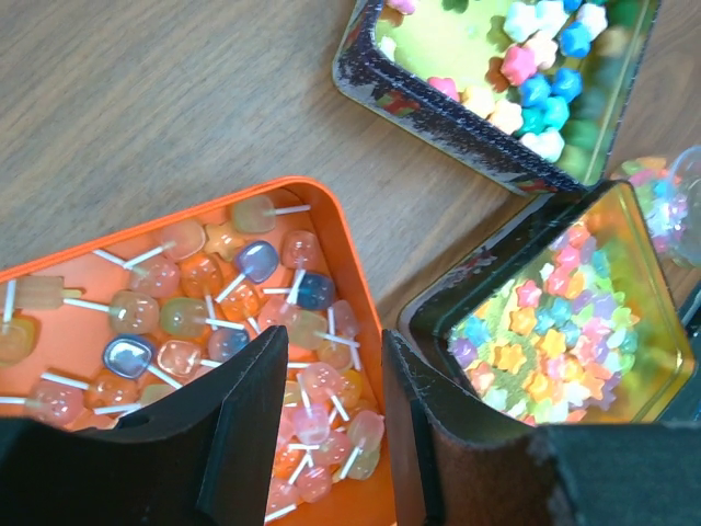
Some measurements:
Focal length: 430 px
Between the spot at pixel (76, 288) and the spot at pixel (529, 230), the one lying at greater depth is the spot at pixel (529, 230).
The distance between the lens and the spot at pixel (533, 219) is 11.1 inches.
The segment joining the spot at pixel (601, 70) and the spot at pixel (76, 288) has a length of 13.9 inches.
Of the spot at pixel (358, 80) and the spot at pixel (587, 31), the one sitting further away is the spot at pixel (587, 31).
From where the picture was taken, the spot at pixel (601, 70) is about 11.6 inches away.
